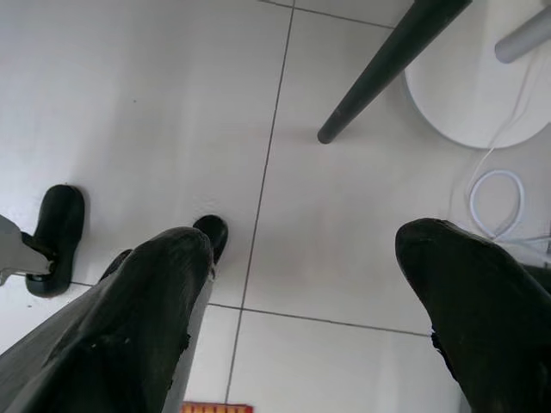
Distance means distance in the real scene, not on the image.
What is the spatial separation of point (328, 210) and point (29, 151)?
0.54 metres

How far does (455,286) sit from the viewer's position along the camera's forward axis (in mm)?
75

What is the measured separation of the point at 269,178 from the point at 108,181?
28.7 cm

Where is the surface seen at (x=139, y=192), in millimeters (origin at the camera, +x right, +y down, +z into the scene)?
(-242, -16, 618)

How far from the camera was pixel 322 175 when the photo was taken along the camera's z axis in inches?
25.84

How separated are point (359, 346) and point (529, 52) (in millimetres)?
649

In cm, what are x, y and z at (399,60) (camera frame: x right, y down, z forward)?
(10.3, -11.7, 28.8)

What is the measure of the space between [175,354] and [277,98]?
0.62 metres

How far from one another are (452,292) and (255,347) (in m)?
0.61

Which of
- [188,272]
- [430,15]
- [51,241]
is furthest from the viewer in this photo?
[51,241]

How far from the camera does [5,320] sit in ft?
1.97

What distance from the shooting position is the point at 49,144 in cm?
60.7

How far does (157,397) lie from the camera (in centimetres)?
6.9

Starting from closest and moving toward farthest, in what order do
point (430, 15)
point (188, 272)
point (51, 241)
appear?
point (188, 272), point (430, 15), point (51, 241)

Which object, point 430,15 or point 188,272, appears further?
point 430,15

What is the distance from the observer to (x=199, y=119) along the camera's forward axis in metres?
0.64

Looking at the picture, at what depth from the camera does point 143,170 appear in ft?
2.04

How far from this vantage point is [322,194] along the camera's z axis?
25.77 inches

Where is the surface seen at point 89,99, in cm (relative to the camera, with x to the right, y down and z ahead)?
(-33.2, -18.2, 61.7)

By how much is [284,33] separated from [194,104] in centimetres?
22.1

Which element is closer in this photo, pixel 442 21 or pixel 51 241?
pixel 442 21

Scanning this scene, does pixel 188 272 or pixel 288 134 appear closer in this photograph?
pixel 188 272

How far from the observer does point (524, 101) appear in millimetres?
667
